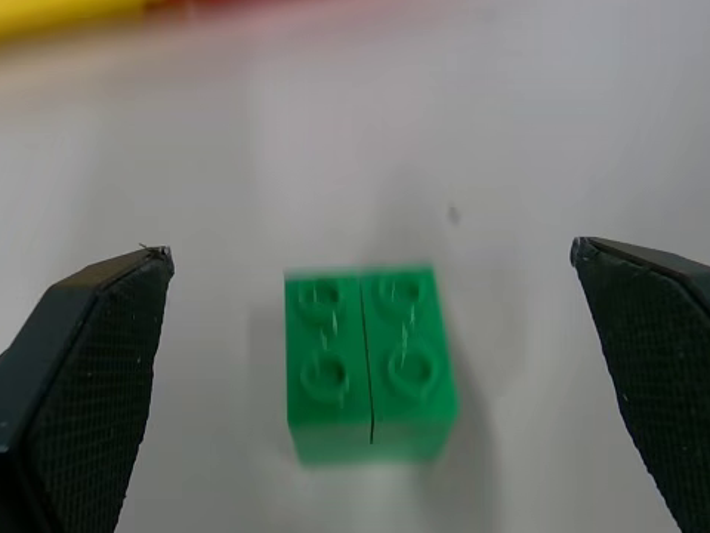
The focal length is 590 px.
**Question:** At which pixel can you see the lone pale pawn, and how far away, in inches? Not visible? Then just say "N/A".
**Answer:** N/A

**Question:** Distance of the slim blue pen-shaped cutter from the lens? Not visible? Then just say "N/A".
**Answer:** N/A

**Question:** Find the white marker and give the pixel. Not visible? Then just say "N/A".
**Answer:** N/A

**Question:** Guess how far the green cube is from the lens. Not visible? Then just say "N/A".
**Answer:** 4.9 inches

